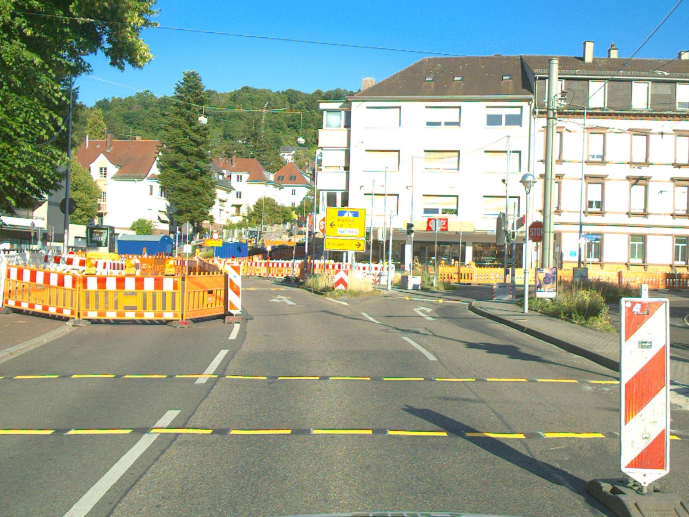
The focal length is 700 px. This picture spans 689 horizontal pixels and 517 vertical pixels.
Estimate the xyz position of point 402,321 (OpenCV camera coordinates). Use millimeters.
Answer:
(1424, 1478, 17049)

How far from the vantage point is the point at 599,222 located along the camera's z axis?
47.1m

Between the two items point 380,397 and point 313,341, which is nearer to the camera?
point 380,397

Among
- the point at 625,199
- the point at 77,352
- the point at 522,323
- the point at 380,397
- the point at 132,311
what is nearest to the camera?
the point at 380,397

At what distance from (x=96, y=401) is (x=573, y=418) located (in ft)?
16.0

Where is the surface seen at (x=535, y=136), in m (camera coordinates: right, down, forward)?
(13.12, -7.98, 47.33)

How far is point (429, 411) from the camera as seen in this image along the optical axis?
22.9ft

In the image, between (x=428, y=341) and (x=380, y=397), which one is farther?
(x=428, y=341)

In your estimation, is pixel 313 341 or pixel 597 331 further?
pixel 597 331

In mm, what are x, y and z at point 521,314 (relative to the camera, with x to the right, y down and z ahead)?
(4729, 1428, 18419)

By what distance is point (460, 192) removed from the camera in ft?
158

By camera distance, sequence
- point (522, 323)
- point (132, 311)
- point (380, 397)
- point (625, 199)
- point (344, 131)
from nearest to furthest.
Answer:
point (380, 397) < point (522, 323) < point (132, 311) < point (625, 199) < point (344, 131)

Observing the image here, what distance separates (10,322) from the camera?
49.2ft

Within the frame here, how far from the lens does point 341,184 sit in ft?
166

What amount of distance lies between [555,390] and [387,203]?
1640 inches

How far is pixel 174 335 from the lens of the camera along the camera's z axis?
13431 millimetres

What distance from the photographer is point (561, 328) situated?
1486 centimetres

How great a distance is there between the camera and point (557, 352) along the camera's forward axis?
11761mm

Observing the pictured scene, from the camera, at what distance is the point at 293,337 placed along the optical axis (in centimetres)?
1320

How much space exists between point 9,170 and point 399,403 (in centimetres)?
1335

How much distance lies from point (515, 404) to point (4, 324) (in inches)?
441

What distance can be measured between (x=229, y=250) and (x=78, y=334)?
147 feet

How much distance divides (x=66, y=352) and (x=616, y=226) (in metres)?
42.7
